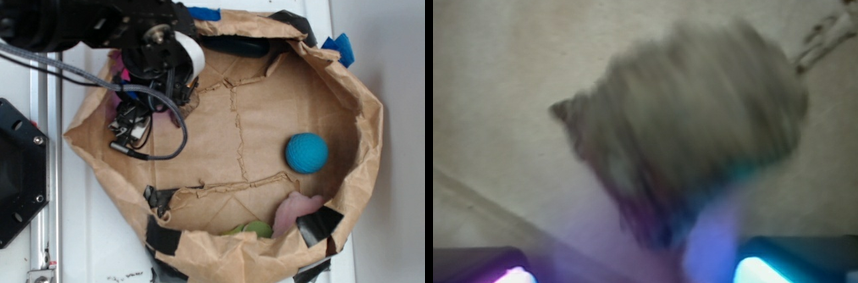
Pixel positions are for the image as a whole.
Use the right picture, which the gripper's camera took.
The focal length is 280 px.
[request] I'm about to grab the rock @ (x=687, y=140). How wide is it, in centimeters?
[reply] 5.1 centimeters
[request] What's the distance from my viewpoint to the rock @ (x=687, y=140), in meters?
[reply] 0.064 meters
